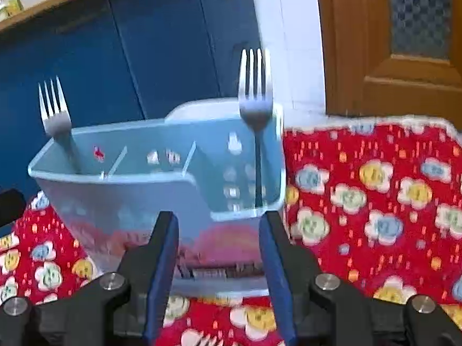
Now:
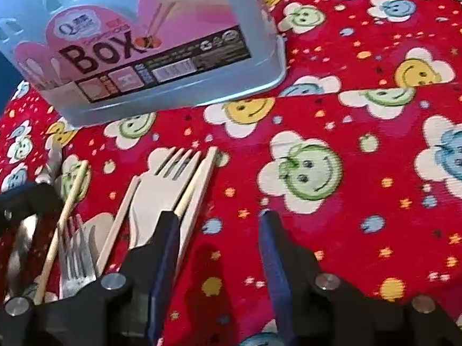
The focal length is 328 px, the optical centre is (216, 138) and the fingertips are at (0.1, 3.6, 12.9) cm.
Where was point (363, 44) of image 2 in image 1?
[354, 264]
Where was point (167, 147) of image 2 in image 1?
[197, 331]
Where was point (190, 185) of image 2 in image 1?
out of view
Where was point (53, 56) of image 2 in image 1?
[109, 240]
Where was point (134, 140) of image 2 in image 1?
[170, 319]
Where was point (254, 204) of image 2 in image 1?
out of view
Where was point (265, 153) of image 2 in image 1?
out of view
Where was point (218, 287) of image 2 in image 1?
out of view
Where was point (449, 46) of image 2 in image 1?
[419, 275]
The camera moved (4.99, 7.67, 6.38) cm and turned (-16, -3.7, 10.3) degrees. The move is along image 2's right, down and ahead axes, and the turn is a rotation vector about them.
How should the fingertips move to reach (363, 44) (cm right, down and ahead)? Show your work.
Same point in image 1: (354, 264)
Lens distortion: too large to triangulate
Depth by eye ~ 19.6 cm
Right of the camera ~ 9.8 cm
Down from the camera ~ -6.2 cm
From the fingertips = (right, down, depth) - fingertips = (9.8, -6.2, 19.6) - (0.1, 3.6, 12.9) = (9.7, -9.8, 6.7) cm
Would closing now pinch that exact spot? no
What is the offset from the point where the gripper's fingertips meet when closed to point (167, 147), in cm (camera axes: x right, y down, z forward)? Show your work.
Same point in image 1: (197, 331)
Lens distortion: significant, but it mostly cancels in the depth
With the camera's turn undone = (197, 331) rotated by (16, 3.7, -10.3) degrees = (242, 222)
Parallax in x = 242 - 167 = 75 px
Pixels from centre = 242 - 216 = 26 px
Depth = (focal length * move right - pixels from centre * move ahead) / parallax = (328 * 4.99 - 26 * 6.38) / 75 = (1636.72 - 165.88) / 75 = 1470.84 / 75 = 19.6 cm
Right of the camera = (x - centre x) * depth / focal length = (167 - 216) * 19.6 / 328 = -2.9 cm
Down from the camera = (y - centre y) * depth / focal length = (147 - 138) * 19.6 / 328 = 0.5 cm
From the fingertips = (right, down, depth) - fingertips = (-2.9, 0.5, 19.6) - (0.1, 3.6, 12.9) = (-3.0, -3.1, 6.7) cm
Would closing now pinch that exact spot? no
